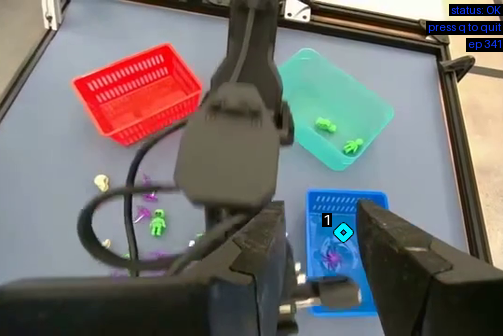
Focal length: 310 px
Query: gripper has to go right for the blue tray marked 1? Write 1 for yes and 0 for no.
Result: 1
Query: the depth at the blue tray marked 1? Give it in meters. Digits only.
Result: 0.439
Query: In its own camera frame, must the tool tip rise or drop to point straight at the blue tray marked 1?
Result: down
